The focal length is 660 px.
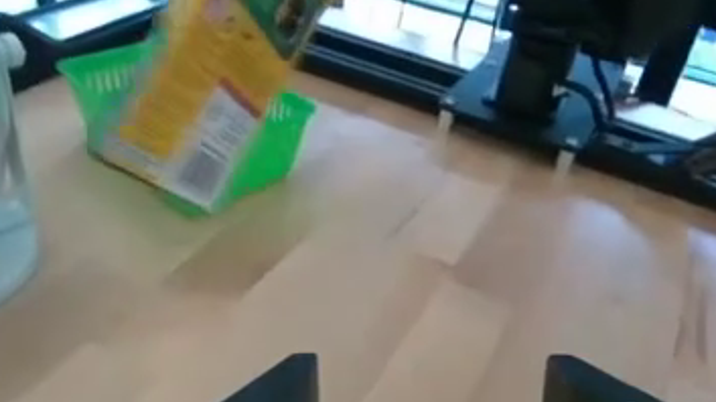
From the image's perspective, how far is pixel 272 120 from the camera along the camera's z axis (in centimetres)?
43.9

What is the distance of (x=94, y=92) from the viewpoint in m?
0.45

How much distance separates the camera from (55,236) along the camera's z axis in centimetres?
40.4

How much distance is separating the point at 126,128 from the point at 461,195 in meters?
0.32

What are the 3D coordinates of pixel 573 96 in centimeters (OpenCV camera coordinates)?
(19.2, -9.2, 59.3)

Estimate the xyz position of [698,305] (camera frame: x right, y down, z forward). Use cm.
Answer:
(22.3, 6.8, 41.8)

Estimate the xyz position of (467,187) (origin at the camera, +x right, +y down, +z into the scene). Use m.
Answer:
(0.084, -0.009, 0.506)

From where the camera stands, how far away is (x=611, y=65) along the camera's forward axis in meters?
0.65

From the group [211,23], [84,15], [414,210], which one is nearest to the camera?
[211,23]

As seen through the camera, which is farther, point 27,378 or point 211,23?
point 27,378

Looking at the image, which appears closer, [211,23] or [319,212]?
[211,23]

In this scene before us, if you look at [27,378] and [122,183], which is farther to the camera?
[122,183]

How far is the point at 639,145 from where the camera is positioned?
21.47 inches

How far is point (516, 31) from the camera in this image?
0.54 meters

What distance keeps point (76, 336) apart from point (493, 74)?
0.43 meters

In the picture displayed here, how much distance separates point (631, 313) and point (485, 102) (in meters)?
0.24

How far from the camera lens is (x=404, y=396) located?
0.33 meters

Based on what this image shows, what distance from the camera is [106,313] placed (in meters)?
0.35

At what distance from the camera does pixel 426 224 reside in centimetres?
45.9

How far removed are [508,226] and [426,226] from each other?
60 mm

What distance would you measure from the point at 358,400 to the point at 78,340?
14.9 cm

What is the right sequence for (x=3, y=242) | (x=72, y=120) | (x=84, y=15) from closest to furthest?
(x=3, y=242), (x=72, y=120), (x=84, y=15)

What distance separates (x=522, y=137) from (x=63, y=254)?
35.9cm
